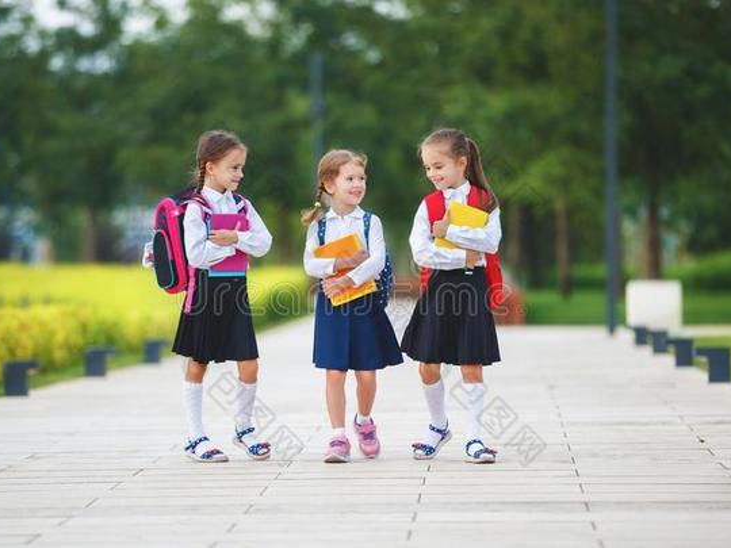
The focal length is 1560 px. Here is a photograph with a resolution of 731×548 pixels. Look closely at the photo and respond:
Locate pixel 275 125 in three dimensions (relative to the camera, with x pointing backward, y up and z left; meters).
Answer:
(-48.89, 4.67, 2.82)

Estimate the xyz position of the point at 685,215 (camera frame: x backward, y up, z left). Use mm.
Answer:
(-54673, 2037, -11202)

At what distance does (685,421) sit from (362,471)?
3.18 meters

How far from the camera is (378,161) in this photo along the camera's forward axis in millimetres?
48629

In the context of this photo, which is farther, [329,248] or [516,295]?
[516,295]

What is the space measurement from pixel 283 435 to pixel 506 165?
2608 centimetres

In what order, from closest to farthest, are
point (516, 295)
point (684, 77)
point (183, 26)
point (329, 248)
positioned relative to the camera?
point (329, 248) < point (516, 295) < point (684, 77) < point (183, 26)

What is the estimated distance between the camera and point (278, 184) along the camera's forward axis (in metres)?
47.4

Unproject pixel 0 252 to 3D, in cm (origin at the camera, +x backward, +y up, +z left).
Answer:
(-7295, 101, 1708)

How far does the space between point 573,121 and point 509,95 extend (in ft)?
5.20

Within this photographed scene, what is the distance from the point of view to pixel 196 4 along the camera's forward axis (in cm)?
5059

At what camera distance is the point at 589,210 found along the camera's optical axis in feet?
161

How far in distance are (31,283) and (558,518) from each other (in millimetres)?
31489

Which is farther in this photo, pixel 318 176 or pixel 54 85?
pixel 54 85

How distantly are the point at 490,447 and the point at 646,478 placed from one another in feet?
5.26

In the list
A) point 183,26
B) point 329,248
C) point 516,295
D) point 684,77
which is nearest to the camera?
point 329,248

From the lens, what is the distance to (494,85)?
3990cm

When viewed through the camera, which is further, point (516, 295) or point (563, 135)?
point (563, 135)

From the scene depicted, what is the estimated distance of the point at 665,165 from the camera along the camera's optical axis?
36.6m

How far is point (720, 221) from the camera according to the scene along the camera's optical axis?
5856 centimetres

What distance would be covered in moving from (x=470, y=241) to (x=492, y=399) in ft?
14.3

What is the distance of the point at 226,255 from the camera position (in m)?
8.55

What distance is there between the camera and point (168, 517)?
6.74 m
